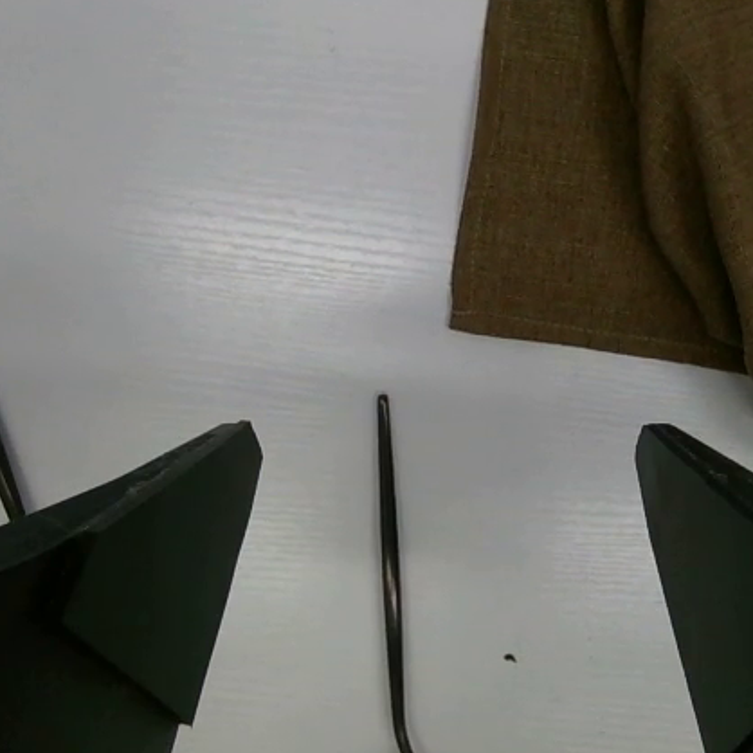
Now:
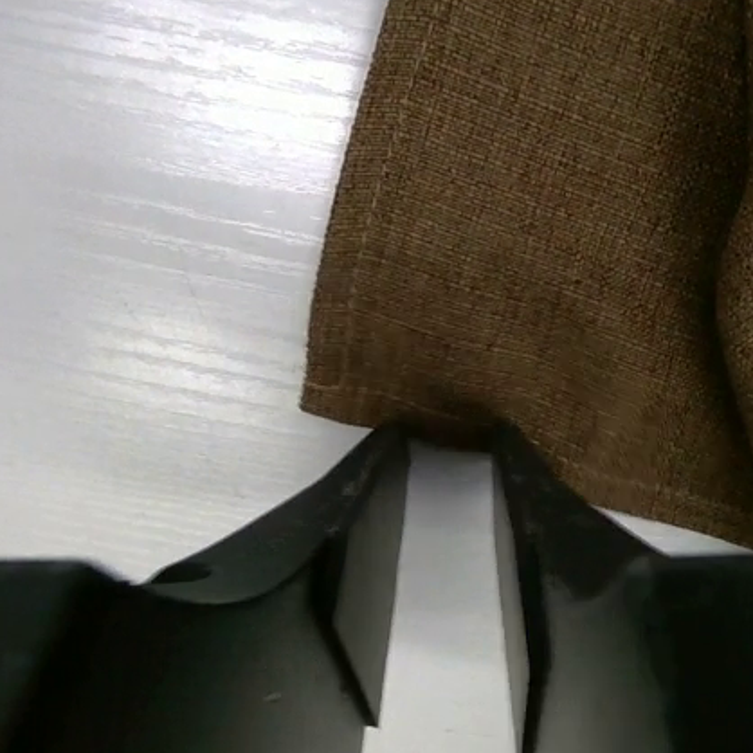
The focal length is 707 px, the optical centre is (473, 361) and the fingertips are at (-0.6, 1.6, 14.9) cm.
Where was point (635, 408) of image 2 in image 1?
[622, 295]
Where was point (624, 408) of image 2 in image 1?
[616, 297]
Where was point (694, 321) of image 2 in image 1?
[644, 247]
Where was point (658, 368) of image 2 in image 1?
[631, 272]
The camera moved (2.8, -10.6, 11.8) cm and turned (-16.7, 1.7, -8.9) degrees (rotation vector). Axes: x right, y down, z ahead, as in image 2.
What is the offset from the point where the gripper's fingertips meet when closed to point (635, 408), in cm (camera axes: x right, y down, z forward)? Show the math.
Match in image 1: (622, 295)
Lens distortion: small
Corrected for the turn = (622, 295) rotated by (16.7, -1.7, 8.9) degrees = (635, 102)
Shift in y = 102 - 408 = -306 px
Pixels from centre = 102 - 361 = -259 px
Depth = (focal length · move down - pixels from centre · move ahead) / shift = (707 · (-10.6) - (-259) · 11.8) / (-306) = (-7494.2 - (-3056.2)) / (-306) = -4438 / (-306) = 14.5 cm
Right of the camera = (x - centre x) · depth / focal length = (635 - 473) · 14.5 / 707 = 3.3 cm
Down from the camera = (y - centre y) · depth / focal length = (408 - 361) · 14.5 / 707 = 1.0 cm
From the fingertips = (right, down, depth) - fingertips = (3.3, 1.0, 14.5) - (-0.6, 1.6, 14.9) = (3.9, -0.6, -0.4) cm
Is that point where the fingertips would close? maybe
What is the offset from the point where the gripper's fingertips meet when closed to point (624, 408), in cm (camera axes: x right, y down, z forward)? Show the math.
Match in image 1: (616, 297)
Lens distortion: small
Corrected for the turn = (616, 297) rotated by (16.7, -1.7, 8.9) degrees = (629, 103)
Shift in y = 103 - 408 = -305 px
Pixels from centre = 103 - 361 = -258 px
Depth = (focal length · move down - pixels from centre · move ahead) / shift = (707 · (-10.6) - (-258) · 11.8) / (-305) = (-7494.2 - (-3044.4)) / (-305) = -4449.8 / (-305) = 14.6 cm
Right of the camera = (x - centre x) · depth / focal length = (624 - 473) · 14.6 / 707 = 3.1 cm
Down from the camera = (y - centre y) · depth / focal length = (408 - 361) · 14.6 / 707 = 1.0 cm
From the fingertips = (right, down, depth) - fingertips = (3.1, 1.0, 14.6) - (-0.6, 1.6, 14.9) = (3.7, -0.6, -0.3) cm
Is that point where the fingertips would close? maybe
